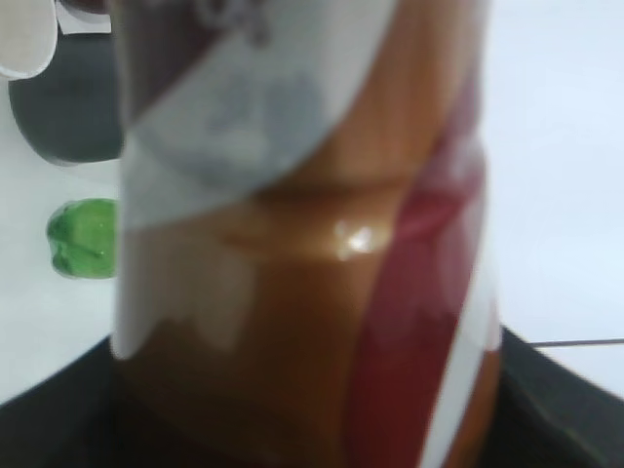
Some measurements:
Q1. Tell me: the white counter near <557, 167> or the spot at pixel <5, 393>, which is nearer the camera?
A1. the spot at pixel <5, 393>

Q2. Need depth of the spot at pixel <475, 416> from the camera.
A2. around 83 mm

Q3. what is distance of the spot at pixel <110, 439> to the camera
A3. around 67 mm

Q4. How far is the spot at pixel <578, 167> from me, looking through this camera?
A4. around 431 mm

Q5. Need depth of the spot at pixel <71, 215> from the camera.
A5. around 295 mm

